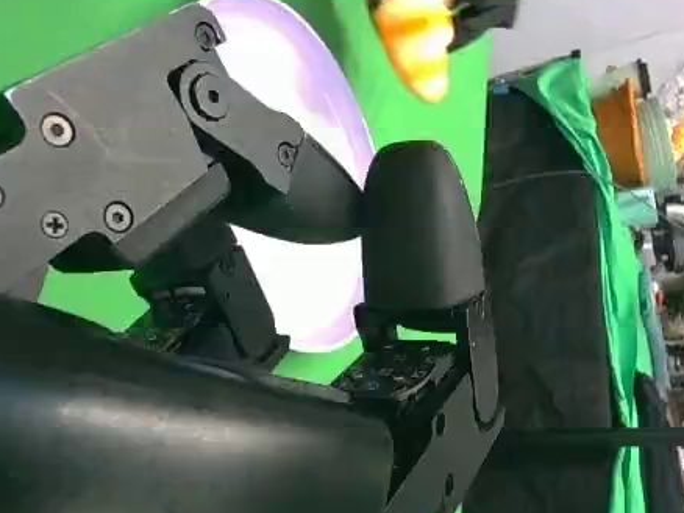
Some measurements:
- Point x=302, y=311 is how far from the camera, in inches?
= 14.3
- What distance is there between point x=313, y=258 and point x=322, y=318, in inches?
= 1.6
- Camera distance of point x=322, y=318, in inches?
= 14.6
